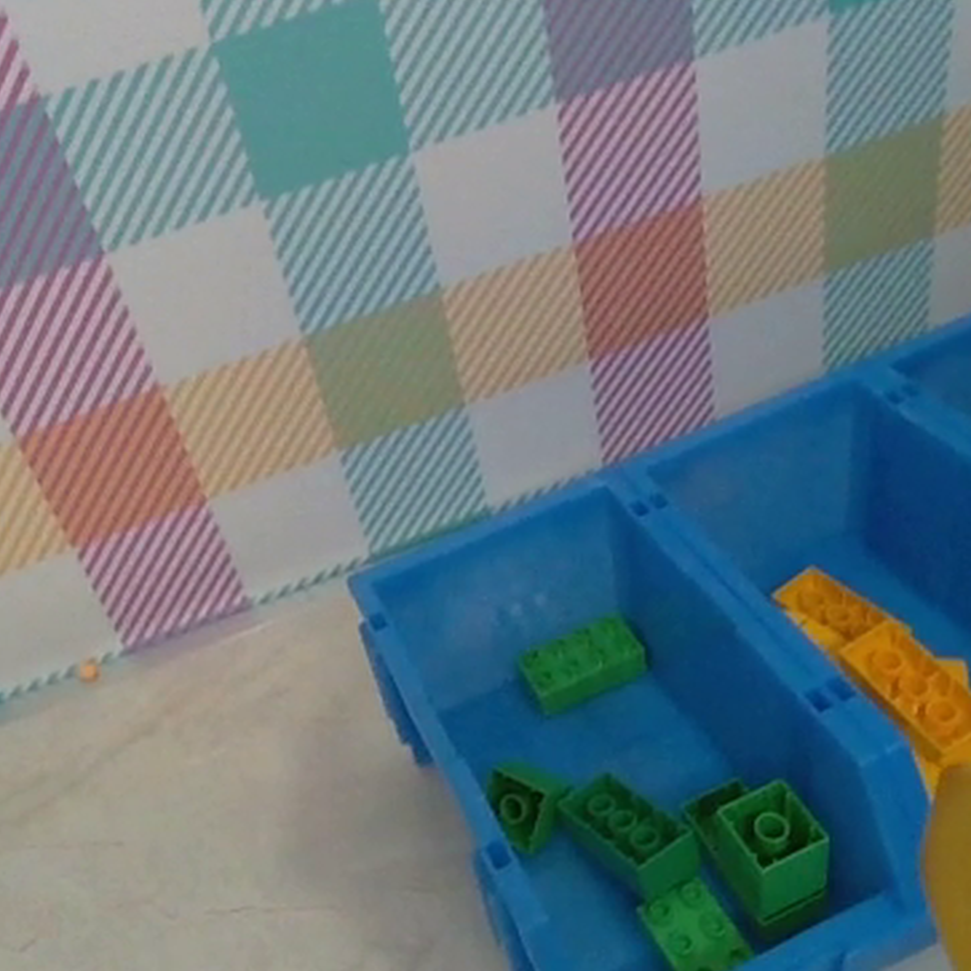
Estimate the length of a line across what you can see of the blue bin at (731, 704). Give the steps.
Physical span ≈ 16.1 cm
Edge pixels: (474, 846), (837, 674)
Apparent span = sqrt((837 - 474)^2 + (846 - 674)^2) = 402 px
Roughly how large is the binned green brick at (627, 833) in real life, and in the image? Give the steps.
Physical span ≈ 6.5 cm
Edge pixels: (573, 791), (685, 878)
Apparent span = sqrt((685 - 573)^2 + (878 - 791)^2) = 142 px
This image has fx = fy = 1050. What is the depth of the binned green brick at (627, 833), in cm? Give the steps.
Depth = focal length * physical span / apparent span = 1050 * 6.5 / 142 = 48.1 cm
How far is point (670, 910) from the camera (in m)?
0.45
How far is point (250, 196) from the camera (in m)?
0.56
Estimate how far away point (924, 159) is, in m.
0.68
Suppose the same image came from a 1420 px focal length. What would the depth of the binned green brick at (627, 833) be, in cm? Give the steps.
Depth = focal length * physical span / apparent span = 1420 * 6.5 / 142 = 65.0 cm
